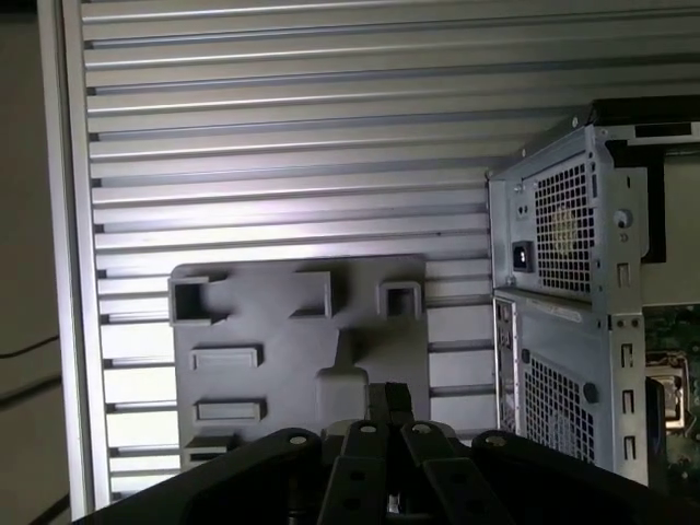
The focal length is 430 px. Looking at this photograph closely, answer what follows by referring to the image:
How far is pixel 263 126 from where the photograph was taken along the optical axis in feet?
1.214

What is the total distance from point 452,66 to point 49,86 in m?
0.349

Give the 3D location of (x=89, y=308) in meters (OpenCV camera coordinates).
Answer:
(-0.229, 0.037, 0.376)

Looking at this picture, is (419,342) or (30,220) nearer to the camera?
(419,342)

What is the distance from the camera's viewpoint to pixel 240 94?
37.0 cm

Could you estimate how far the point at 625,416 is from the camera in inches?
7.97

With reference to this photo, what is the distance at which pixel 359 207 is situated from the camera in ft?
1.217

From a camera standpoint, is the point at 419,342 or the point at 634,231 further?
the point at 419,342

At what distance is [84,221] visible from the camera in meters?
0.374

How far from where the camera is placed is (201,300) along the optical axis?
368 millimetres

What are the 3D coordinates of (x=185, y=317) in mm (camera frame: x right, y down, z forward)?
(-131, 40, 342)

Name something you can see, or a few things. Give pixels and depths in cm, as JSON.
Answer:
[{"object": "grey holder plate", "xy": [284, 327], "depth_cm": 36.7}, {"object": "open computer case", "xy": [568, 273], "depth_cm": 26.5}]

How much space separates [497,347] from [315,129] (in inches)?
9.46

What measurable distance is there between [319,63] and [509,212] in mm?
203

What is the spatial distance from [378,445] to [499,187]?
0.297 meters

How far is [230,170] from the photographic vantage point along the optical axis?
0.372 m

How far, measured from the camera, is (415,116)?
36.8 centimetres

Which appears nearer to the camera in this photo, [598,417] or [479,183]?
[598,417]
